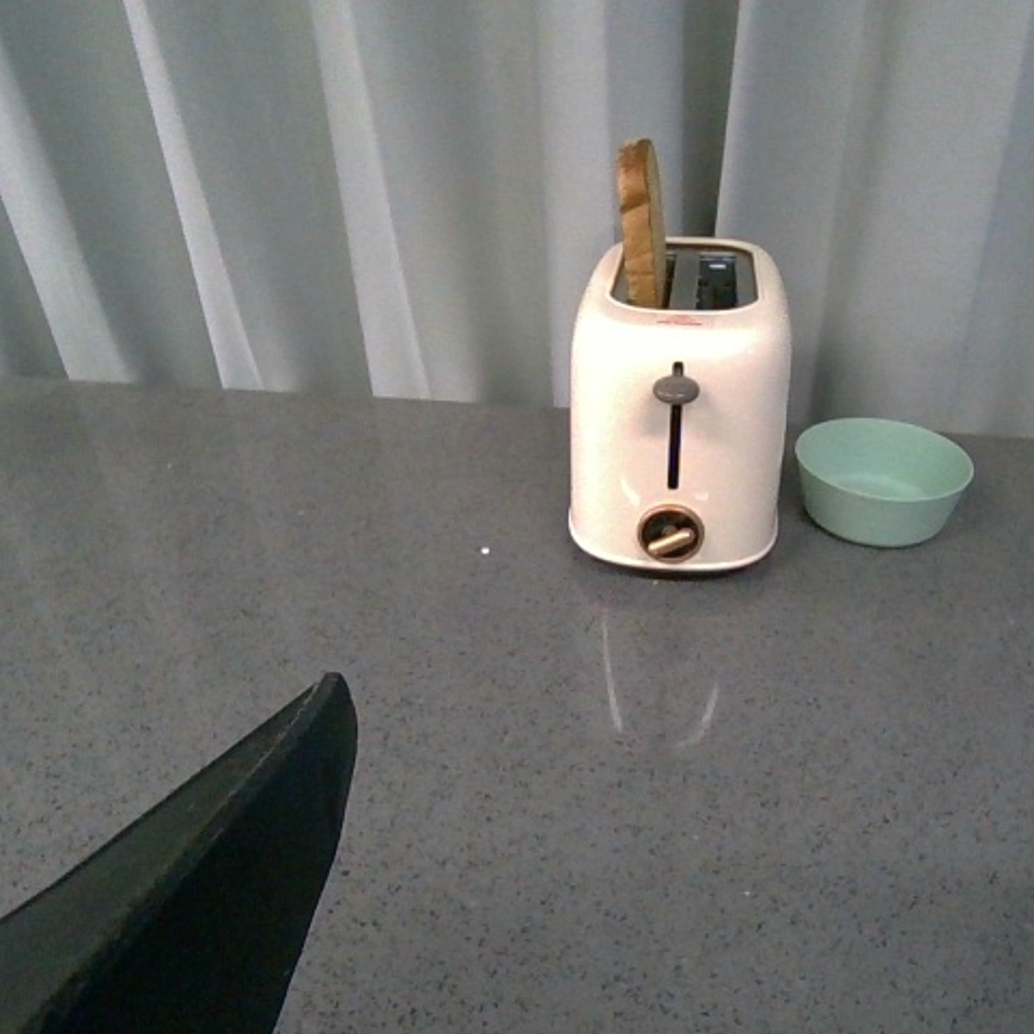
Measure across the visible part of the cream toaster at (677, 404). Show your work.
True size ≈ 12.1 cm
Opposite edges: (571, 403), (784, 406)
Apparent size = √((784 − 571)² + (406 − 403)²) = 213 px
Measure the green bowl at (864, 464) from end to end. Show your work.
True size ≈ 11.1 cm
Opposite edges: (802, 482), (968, 482)
Apparent size = 968 − 802 = 166 px
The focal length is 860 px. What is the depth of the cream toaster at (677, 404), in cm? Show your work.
Distance = focal length × true size / apparent size = 860 × 12.1 / 213 = 48.9 cm
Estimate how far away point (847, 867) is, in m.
0.362
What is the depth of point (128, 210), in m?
0.743
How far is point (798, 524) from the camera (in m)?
0.605
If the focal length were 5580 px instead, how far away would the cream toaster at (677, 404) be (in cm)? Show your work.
Distance = focal length × true size / apparent size = 5580 × 12.1 / 213 = 317.0 cm
